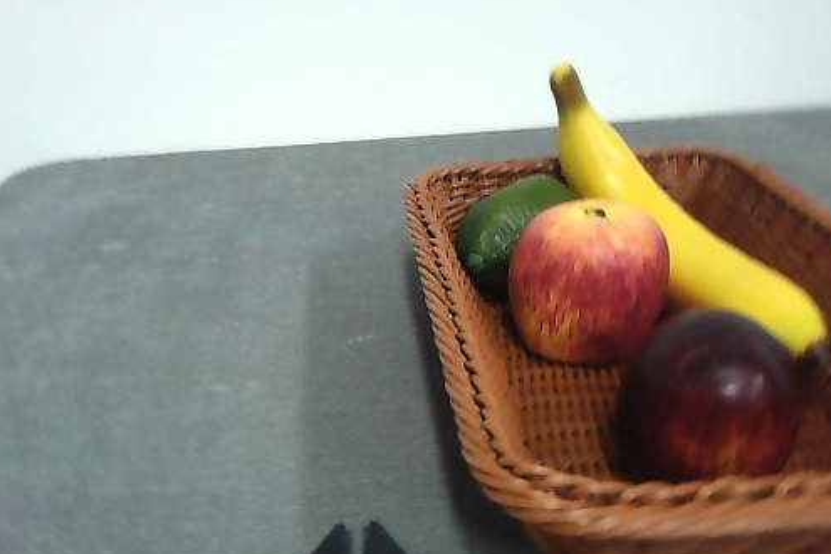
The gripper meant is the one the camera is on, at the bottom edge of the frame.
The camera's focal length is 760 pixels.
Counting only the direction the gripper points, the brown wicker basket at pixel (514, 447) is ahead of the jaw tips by 10 centimetres.
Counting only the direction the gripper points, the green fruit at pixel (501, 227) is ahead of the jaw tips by 28 centimetres.
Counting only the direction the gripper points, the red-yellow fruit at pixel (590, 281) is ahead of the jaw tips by 20 centimetres.
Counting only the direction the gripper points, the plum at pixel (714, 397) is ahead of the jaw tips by 12 centimetres.
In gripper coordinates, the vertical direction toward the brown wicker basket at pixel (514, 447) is down.
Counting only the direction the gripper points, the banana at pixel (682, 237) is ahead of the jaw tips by 26 centimetres.
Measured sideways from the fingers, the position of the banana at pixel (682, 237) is 15 centimetres to the right.
